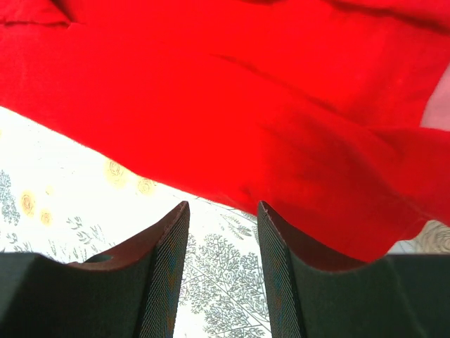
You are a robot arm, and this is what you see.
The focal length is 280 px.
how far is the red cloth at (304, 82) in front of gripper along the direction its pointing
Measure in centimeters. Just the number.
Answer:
6.7
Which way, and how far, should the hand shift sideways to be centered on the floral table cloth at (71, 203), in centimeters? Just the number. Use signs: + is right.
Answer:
-17.8
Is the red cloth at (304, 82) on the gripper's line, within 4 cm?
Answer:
No.
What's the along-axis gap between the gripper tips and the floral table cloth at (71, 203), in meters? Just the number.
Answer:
0.094
